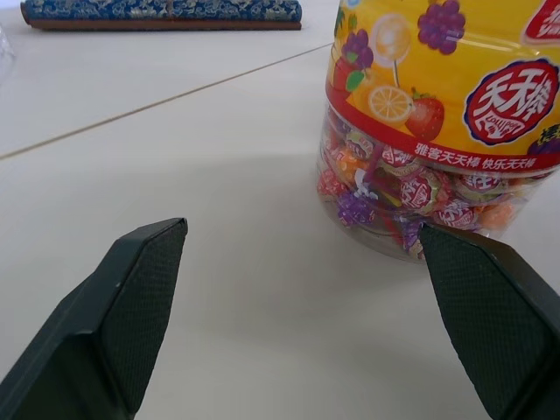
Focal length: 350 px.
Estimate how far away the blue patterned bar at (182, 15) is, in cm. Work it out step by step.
Physical size ≈ 27.9 cm
Endpoints: (23, 15), (301, 15)
Size in pixels = 301 - 23 = 278 px
Distance = focal length * physical size / size in pixels = 350 * 27.9 / 278 = 35.1 cm
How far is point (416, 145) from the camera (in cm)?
12.7
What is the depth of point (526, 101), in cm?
10.5
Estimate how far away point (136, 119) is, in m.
0.235
